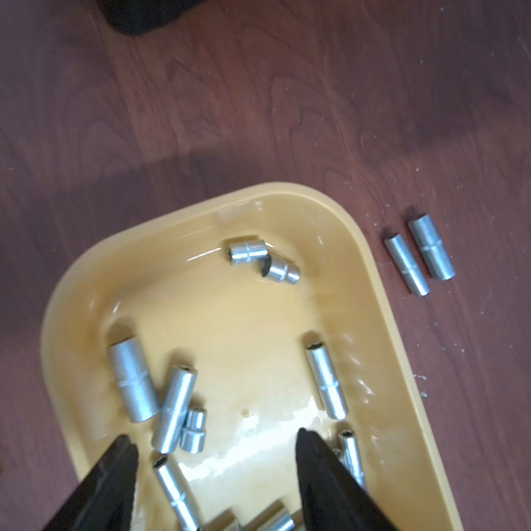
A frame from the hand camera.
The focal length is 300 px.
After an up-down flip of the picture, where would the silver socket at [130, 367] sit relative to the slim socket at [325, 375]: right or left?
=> Left
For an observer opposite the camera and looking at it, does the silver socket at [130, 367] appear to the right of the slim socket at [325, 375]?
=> Yes
